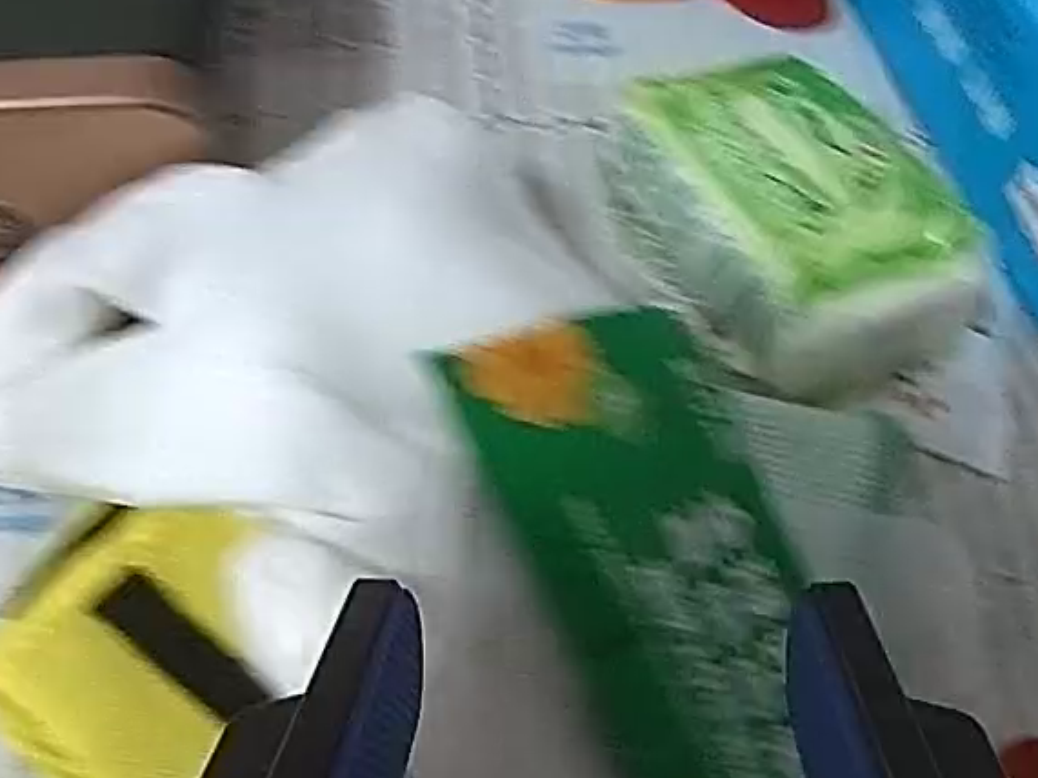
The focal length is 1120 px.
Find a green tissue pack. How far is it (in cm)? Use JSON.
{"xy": [795, 202], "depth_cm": 21.2}
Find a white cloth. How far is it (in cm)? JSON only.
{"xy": [259, 339], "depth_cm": 14.7}
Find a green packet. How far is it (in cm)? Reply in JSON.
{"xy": [677, 702], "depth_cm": 14.3}
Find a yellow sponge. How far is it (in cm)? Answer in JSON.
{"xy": [113, 666], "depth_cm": 14.1}
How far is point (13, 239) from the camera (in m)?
0.167
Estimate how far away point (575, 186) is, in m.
0.243
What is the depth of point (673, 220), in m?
0.228
